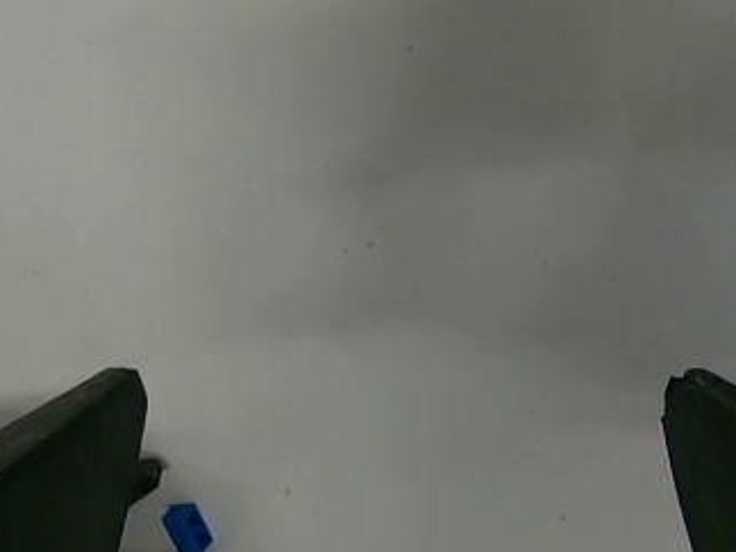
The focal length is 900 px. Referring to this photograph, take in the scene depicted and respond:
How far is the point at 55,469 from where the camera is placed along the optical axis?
0.377ft

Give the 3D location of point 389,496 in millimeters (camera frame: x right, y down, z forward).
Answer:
(7, 65, 265)

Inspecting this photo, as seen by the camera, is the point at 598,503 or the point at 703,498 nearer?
the point at 703,498

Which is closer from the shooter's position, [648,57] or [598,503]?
[648,57]

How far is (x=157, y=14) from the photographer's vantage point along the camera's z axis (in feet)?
0.73

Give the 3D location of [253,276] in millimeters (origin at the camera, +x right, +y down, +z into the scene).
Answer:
(-31, 0, 247)

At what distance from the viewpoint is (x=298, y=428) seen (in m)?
0.27

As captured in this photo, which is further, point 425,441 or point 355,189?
point 425,441

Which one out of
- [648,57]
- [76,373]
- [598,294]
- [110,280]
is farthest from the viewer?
[76,373]

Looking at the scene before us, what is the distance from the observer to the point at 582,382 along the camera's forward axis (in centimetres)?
22.2

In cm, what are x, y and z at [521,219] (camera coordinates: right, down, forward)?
(3.6, -1.3, 20.9)

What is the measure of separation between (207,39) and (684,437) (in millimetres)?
146

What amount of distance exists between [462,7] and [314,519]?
165mm

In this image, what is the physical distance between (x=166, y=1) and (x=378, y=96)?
58 millimetres

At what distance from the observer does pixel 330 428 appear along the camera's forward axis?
0.857 ft

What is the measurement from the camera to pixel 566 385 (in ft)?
0.73

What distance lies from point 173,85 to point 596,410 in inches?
5.32

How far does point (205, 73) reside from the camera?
0.734ft

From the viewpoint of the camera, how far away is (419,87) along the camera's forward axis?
204 millimetres

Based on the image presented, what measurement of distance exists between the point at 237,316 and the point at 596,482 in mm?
108

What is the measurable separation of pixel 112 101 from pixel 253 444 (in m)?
0.11

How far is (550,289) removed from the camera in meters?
0.21

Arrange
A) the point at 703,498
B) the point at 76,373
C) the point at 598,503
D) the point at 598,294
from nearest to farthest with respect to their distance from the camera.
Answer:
1. the point at 703,498
2. the point at 598,294
3. the point at 598,503
4. the point at 76,373
